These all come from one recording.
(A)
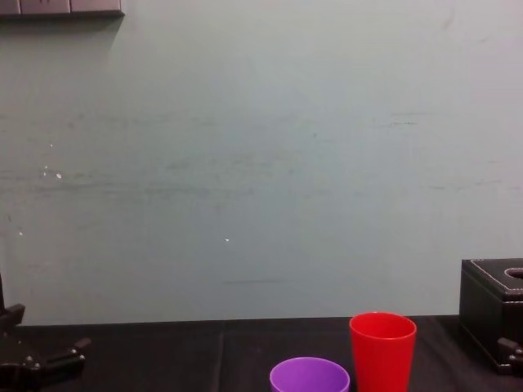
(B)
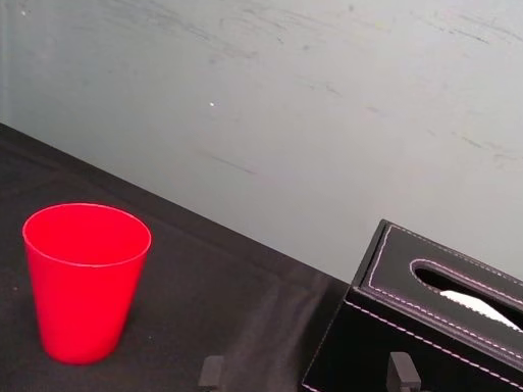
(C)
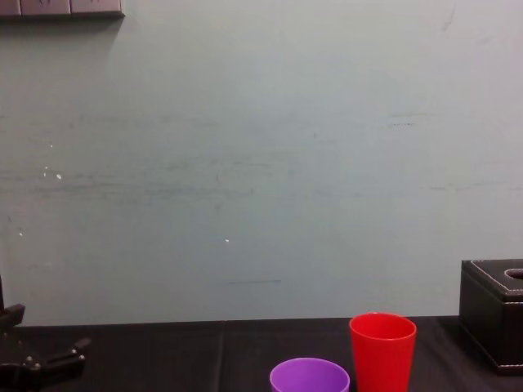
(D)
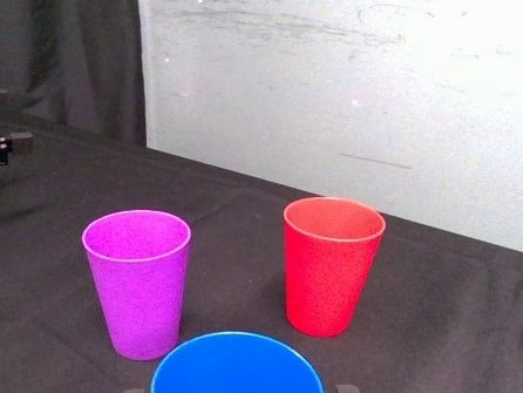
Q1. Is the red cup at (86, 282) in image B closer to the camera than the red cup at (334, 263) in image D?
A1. Yes.

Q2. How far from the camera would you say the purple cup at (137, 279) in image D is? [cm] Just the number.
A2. 25.4

